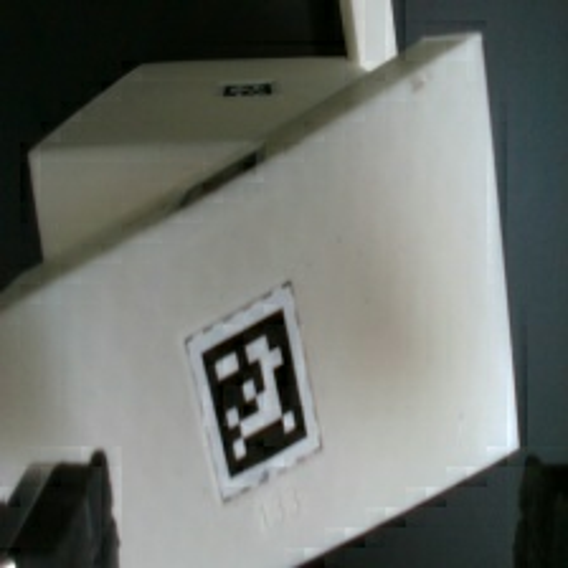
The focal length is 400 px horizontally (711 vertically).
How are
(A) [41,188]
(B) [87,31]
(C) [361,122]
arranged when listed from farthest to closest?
(B) [87,31]
(A) [41,188]
(C) [361,122]

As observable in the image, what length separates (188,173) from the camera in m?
0.111

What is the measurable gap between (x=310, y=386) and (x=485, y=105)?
5.1cm

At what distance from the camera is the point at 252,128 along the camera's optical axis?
0.389ft

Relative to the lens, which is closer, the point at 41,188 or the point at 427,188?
the point at 427,188

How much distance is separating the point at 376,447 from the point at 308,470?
1.7 cm

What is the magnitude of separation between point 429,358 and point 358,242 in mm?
24

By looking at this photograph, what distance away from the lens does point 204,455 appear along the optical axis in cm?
9.4

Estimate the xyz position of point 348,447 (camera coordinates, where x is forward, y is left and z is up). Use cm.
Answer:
(9.6, -1.5, -2.3)

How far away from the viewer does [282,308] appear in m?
0.090

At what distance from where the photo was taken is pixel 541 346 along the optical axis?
0.968ft

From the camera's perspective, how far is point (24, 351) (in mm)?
88

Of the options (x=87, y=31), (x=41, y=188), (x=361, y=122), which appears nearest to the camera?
(x=361, y=122)

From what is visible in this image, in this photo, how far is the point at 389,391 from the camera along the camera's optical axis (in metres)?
0.095

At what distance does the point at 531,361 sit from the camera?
29.7cm

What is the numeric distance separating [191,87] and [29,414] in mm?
105

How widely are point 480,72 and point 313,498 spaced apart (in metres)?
0.066

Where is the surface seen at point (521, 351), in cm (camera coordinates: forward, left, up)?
(29.4, -17.1, -3.0)

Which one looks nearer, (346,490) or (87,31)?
(346,490)

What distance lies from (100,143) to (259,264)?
0.183 ft

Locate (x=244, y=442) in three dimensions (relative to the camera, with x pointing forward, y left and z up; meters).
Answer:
(0.094, 0.010, -0.022)

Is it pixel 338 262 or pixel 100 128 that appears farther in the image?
pixel 100 128

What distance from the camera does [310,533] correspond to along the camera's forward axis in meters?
0.098
